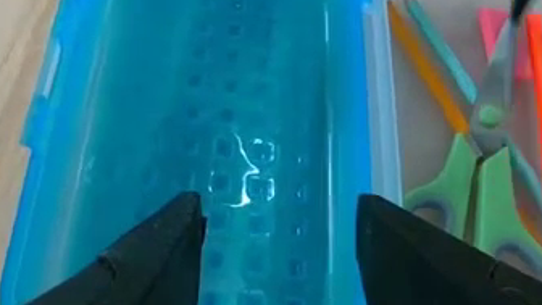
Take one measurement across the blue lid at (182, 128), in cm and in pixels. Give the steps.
True size ≈ 14.5 cm
Edge pixels: (31, 109), (369, 153)
Size in the image = sqrt((369 - 31)^2 + (153 - 109)^2) = 341 px
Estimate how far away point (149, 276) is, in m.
0.069
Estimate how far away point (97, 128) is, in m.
0.245
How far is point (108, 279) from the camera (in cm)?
6.8
